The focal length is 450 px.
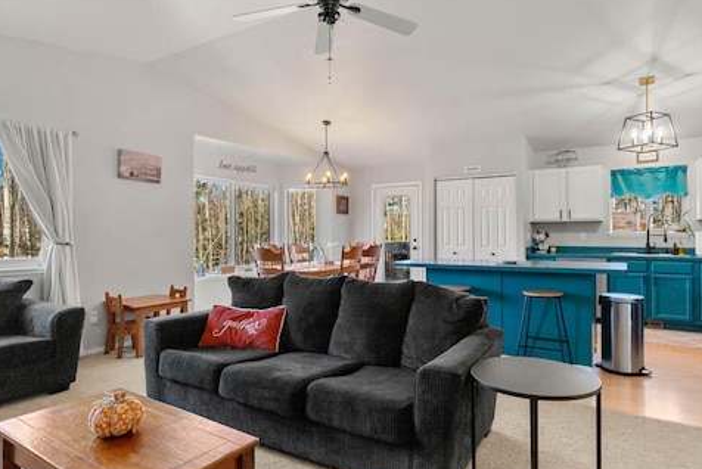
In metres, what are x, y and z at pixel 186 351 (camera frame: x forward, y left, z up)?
(2.89, 1.04, -0.75)

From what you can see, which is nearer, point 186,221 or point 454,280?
point 454,280

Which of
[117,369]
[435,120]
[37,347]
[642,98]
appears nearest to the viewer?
[37,347]

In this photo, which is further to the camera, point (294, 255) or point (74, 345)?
point (294, 255)

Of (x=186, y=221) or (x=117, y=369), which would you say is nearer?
(x=117, y=369)

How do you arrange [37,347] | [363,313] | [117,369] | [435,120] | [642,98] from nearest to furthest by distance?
[363,313]
[37,347]
[117,369]
[642,98]
[435,120]

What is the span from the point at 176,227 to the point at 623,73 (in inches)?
202

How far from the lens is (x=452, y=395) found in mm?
1880

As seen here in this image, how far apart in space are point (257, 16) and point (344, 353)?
2.23m

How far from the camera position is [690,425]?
2761 millimetres

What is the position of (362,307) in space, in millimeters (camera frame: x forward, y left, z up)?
(2793, -72, -454)

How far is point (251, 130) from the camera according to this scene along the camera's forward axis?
6288 mm

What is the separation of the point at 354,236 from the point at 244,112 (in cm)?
307

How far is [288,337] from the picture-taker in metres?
3.04

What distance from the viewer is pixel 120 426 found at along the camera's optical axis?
68.0 inches

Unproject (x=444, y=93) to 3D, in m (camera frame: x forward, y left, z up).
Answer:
(5.31, -1.12, 1.68)

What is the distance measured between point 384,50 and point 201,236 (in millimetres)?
3778

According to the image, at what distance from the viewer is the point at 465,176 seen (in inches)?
262

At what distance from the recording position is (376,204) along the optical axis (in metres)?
7.97

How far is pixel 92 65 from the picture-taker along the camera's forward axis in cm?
455

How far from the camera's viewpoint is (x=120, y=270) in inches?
189

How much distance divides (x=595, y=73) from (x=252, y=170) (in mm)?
5008

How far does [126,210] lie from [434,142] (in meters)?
4.27
